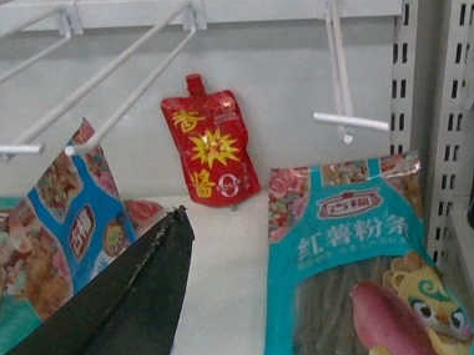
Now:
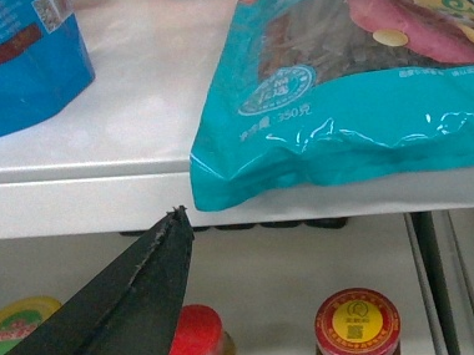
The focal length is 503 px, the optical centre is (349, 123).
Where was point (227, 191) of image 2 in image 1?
out of view
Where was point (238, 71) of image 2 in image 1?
[277, 353]
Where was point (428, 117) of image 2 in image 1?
out of view
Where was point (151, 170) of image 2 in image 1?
out of view
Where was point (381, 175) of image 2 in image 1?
out of view
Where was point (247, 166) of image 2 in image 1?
out of view
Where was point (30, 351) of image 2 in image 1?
on the gripper
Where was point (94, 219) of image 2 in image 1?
out of view
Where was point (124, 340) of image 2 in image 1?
on the gripper
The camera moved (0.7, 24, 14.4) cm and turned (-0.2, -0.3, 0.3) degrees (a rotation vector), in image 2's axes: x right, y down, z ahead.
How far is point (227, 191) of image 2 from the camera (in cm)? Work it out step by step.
Same point in image 1: out of view, so can't triangulate
Estimated depth ≈ 22.2 cm
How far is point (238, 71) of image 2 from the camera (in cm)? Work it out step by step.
Same point in image 1: (277, 353)
Lens distortion: small
Corrected for the turn = (277, 353) rotated by (0.2, 0.3, -0.3) degrees = (281, 351)
Shift in y = 351 - 71 = 280 px
Pixels from centre = 351 - 123 = 228 px
Depth = (focal length × move down - pixels from centre × move ahead) / shift = (503 × 24 - 228 × 14.4) / 280 = (12072 - 3283.2) / 280 = 8788.8 / 280 = 31.4 cm
